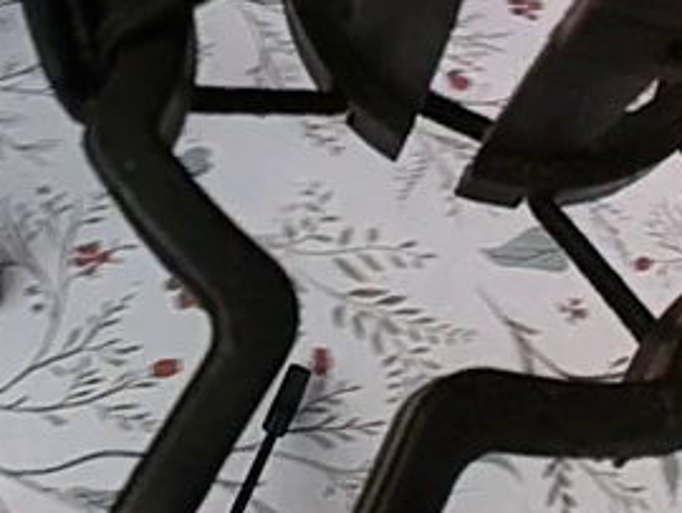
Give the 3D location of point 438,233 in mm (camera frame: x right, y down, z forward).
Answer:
(35, -8, 305)

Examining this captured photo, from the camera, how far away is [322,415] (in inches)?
10.49

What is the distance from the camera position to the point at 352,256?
0.968ft

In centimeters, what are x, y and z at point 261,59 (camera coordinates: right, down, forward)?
(-3.1, -7.7, 33.0)

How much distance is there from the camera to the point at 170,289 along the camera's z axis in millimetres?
277

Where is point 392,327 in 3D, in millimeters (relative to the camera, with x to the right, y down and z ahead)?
(17, 23, 285)

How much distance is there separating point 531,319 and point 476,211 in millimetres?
46

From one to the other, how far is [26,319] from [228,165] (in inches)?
3.57

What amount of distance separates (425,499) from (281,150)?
0.25 meters

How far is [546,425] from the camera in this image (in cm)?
7.6

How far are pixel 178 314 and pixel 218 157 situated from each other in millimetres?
63

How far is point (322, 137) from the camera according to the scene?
0.32 meters

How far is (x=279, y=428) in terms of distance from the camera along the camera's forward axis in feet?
0.86

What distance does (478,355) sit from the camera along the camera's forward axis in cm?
28.5

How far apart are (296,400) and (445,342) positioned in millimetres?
54

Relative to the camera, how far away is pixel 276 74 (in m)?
0.33

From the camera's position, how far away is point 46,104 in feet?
1.00
